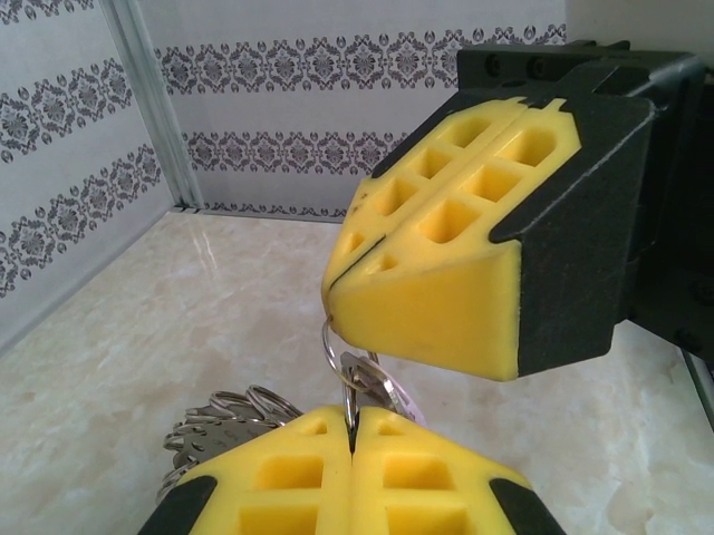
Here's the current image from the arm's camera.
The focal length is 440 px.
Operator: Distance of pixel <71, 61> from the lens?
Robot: 58.8 centimeters
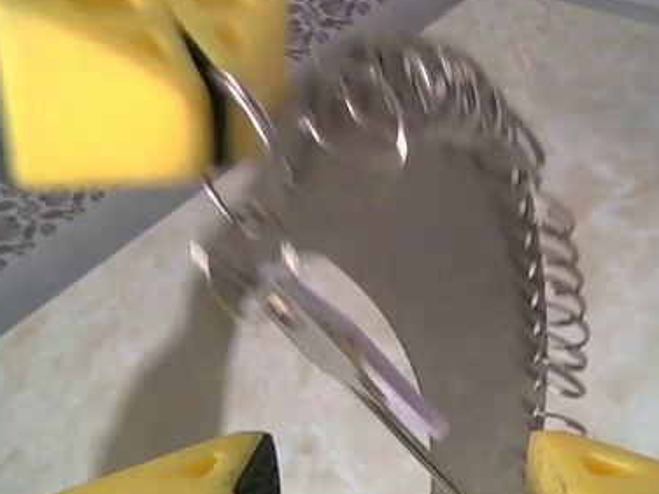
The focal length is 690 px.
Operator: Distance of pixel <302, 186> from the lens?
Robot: 10.3 centimeters
